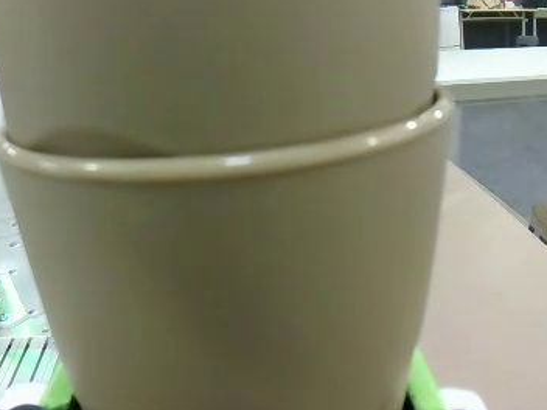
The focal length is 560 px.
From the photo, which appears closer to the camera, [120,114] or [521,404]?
[120,114]

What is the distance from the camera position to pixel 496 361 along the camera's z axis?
49.4cm

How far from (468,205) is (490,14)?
20.423ft

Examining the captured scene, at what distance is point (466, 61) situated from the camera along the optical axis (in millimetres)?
2006

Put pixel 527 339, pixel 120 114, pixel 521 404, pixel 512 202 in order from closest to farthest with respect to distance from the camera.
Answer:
pixel 120 114 → pixel 521 404 → pixel 527 339 → pixel 512 202

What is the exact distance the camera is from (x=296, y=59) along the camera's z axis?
59 mm

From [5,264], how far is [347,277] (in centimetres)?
84.9

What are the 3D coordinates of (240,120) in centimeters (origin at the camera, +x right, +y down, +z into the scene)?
(-0.4, -0.9, 6.0)

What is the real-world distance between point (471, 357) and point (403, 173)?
0.492 meters

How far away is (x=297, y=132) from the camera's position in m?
0.062

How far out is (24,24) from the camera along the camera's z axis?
6.0 cm

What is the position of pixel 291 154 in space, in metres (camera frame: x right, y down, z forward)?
(0.002, -0.006, 0.062)

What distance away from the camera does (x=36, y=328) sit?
2.637ft

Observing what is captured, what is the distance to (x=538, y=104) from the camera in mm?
4684

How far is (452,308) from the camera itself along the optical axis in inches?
22.96

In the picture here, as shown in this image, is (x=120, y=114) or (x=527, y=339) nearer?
(x=120, y=114)

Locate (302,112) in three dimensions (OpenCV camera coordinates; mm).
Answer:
(3, -10, 62)

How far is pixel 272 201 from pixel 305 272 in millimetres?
11

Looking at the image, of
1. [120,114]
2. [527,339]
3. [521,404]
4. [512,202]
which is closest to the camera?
[120,114]

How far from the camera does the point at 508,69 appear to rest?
72.67 inches
